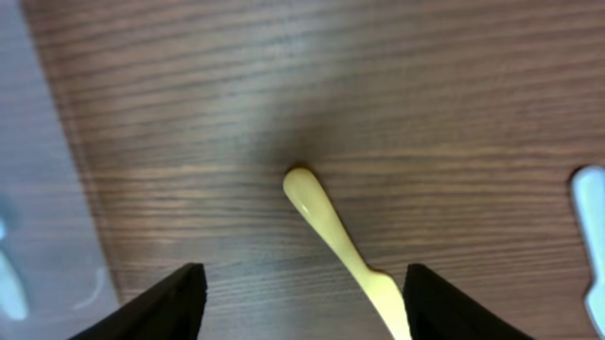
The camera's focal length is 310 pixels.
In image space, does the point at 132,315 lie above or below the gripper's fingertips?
Below.
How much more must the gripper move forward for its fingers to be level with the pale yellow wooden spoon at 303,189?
11.1 centimetres.
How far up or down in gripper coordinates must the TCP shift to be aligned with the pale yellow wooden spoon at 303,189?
2.8 centimetres down.
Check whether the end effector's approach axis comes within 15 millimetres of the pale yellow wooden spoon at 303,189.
No.
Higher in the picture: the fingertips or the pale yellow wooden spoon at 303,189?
The pale yellow wooden spoon at 303,189.
